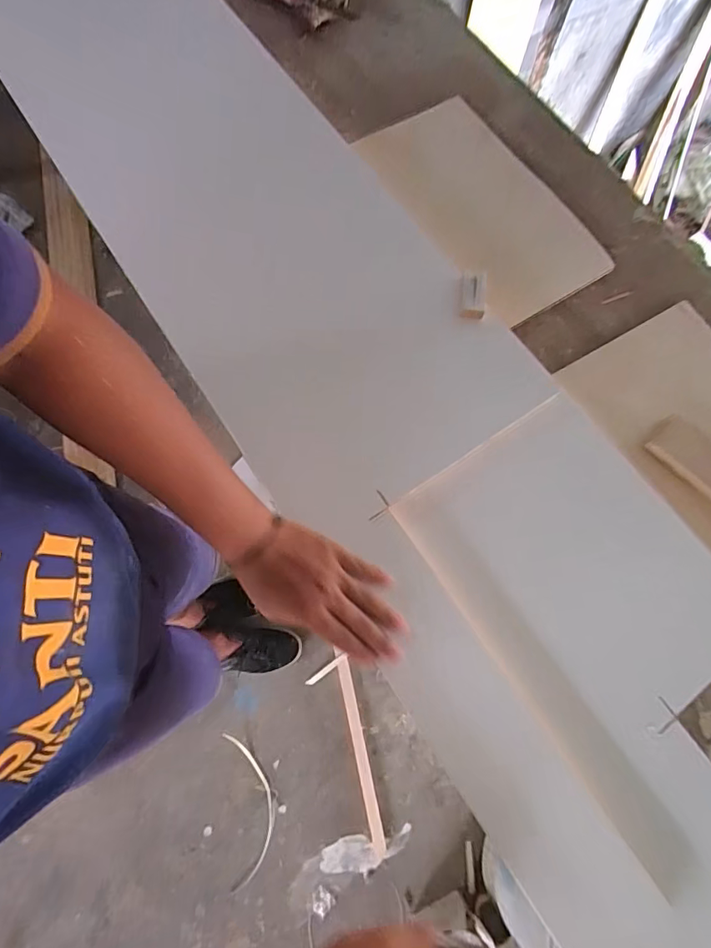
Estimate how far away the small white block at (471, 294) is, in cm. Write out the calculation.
Opposite edges: (473, 274), (472, 319)
Real span ≈ 5.1 cm
Span in pixels = √((473 − 472)² + (319 − 274)²) = 45 px
Focal length ≈ 470 px
Distance from the camera = focal length × real span / span in pixels = 470 × 5.1 / 45 = 53.3 cm
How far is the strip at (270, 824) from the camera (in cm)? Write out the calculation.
Opposite edges: (227, 733), (236, 892)
Real span ≈ 37.4 cm
Span in pixels = √((236 − 227)² + (892 − 733)²) = 159 px
Distance from the camera = focal length × real span / span in pixels = 470 × 37.4 / 159 = 110.6 cm
